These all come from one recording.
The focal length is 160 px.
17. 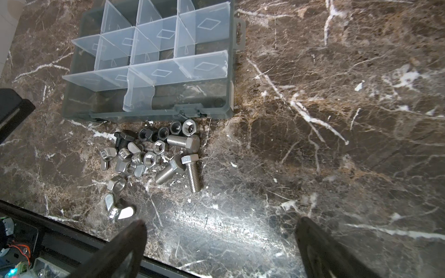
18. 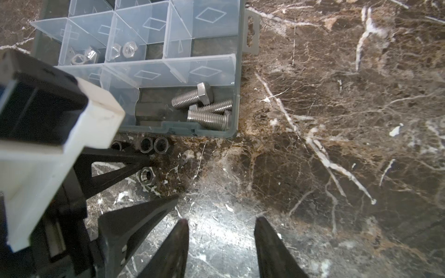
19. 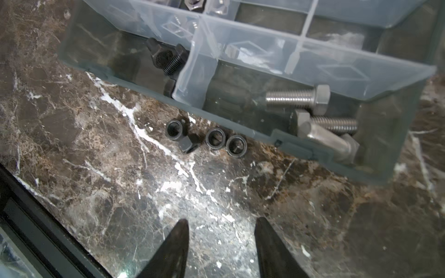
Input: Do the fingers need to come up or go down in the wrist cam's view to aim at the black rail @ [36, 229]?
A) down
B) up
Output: A
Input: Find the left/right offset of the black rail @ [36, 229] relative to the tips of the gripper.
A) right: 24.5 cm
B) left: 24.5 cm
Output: B
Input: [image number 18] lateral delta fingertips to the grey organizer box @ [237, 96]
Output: Right: 1.6 cm
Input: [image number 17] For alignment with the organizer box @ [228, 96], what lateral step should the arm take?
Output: Right: 1.1 cm
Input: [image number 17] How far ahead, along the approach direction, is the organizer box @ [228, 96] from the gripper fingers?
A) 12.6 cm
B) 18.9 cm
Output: A
